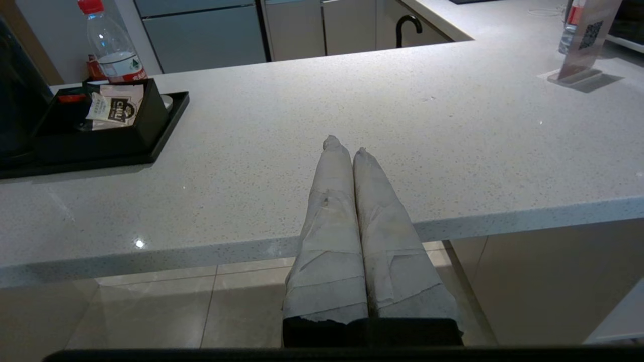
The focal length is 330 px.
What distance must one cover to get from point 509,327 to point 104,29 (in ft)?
4.150

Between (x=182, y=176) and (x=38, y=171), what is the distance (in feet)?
0.779

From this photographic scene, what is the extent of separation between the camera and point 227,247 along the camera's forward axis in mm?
368

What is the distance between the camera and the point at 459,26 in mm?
920

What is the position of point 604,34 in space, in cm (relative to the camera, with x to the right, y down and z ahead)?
(50.9, -27.0, 58.5)

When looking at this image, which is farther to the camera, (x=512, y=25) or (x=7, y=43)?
(x=512, y=25)

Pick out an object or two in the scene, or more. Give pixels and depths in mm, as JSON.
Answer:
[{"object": "sachet", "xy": [116, 106], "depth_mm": 501}]

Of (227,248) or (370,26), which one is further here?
(370,26)

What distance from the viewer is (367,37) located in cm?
204.3

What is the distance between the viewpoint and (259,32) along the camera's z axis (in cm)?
193.4

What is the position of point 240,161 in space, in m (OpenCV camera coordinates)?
(-0.125, -0.031, 0.483)

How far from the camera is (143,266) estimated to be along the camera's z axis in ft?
1.248

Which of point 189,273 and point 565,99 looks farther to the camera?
point 189,273

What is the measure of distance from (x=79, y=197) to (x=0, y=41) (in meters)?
0.284

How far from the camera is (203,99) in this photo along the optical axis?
2.184 ft

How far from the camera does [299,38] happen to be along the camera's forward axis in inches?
79.84

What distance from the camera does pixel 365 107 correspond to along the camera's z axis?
586 millimetres

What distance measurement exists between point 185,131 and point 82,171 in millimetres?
164
